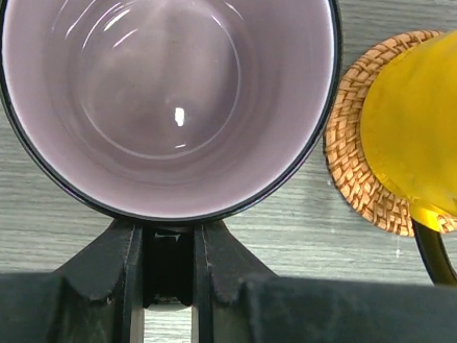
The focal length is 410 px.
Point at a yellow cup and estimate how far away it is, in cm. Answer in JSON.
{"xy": [432, 124], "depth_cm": 14.5}
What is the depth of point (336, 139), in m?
0.207
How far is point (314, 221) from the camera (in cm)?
21.4
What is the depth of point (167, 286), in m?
0.116
